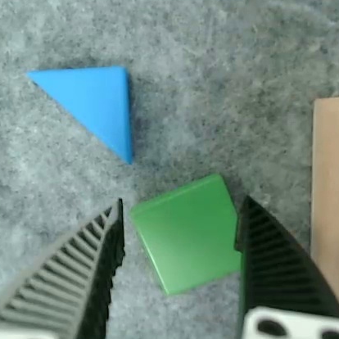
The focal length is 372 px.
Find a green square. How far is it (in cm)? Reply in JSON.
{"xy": [187, 244], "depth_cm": 12.4}
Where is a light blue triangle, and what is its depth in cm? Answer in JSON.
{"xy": [95, 104], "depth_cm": 11.7}
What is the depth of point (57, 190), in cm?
13.4
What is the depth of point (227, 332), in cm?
14.3
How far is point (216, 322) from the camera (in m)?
0.142
